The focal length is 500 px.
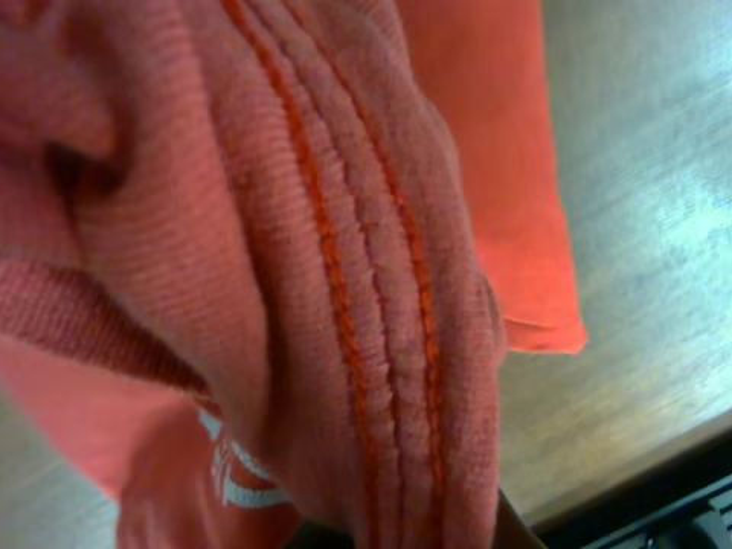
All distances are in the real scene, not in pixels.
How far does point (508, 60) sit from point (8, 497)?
12.24 inches

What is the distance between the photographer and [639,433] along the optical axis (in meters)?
0.27

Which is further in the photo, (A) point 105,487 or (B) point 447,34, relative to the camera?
(A) point 105,487

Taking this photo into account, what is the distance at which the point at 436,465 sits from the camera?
73mm

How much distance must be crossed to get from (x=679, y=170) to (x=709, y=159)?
0.55 inches

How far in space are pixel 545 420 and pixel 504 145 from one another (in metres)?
0.16

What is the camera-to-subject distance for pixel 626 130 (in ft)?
0.63

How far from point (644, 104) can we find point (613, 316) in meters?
0.10

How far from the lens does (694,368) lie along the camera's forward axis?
0.25m

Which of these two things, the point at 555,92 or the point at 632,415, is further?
the point at 632,415

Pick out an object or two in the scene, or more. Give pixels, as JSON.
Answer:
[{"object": "T-shirt", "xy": [339, 261]}]

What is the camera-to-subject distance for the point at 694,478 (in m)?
0.28

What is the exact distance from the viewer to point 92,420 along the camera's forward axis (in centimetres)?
22.4

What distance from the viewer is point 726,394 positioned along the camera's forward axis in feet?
0.85

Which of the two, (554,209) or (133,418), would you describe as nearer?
(554,209)

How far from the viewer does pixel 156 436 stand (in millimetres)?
231

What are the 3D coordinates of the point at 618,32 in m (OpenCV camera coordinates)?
(0.095, -0.091, 0.176)

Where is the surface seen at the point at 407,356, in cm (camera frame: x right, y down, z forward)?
(0.7, 1.3, 7.7)
